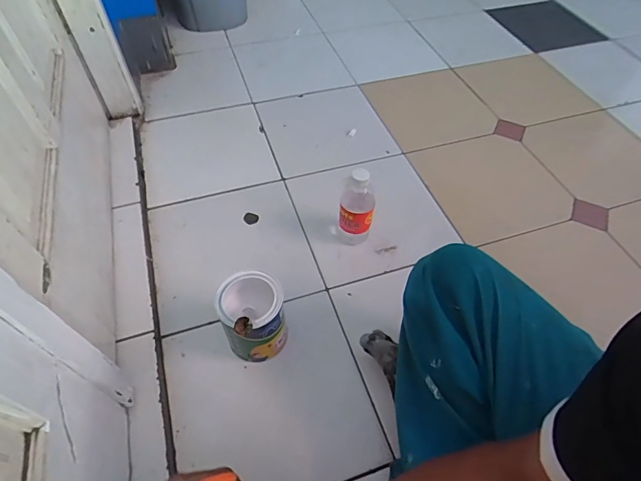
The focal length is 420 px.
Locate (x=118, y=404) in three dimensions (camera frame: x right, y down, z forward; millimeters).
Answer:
(-282, 230, 585)

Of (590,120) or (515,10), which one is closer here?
(590,120)

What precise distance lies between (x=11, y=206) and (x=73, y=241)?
142mm

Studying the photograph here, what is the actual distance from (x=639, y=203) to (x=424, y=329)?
755mm

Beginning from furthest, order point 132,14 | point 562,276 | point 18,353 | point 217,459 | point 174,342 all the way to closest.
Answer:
point 132,14
point 562,276
point 174,342
point 217,459
point 18,353

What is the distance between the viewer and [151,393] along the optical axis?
0.63 m

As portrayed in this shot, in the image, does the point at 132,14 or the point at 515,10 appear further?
the point at 515,10

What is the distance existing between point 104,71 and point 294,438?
2.922 feet

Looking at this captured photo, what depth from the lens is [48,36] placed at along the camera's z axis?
767mm

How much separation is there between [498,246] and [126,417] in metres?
0.74

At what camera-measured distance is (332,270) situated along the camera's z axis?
2.672ft

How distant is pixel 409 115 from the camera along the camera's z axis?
1.39 metres

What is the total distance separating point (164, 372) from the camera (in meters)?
0.67

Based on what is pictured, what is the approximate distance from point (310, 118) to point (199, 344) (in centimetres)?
63.3

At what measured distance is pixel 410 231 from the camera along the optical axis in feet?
2.82

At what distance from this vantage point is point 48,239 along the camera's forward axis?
53.5 cm

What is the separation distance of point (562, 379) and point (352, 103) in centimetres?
84.8

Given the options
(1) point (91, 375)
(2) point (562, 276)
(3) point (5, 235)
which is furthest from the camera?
(2) point (562, 276)

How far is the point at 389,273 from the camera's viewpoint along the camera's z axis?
2.625 ft

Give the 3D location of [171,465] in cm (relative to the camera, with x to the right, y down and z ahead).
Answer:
(-20.5, 30.9, 57.5)

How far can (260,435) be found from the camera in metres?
0.63

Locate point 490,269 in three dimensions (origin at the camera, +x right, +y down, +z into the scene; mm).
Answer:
(217, 36, 529)

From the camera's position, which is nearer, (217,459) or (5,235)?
(5,235)
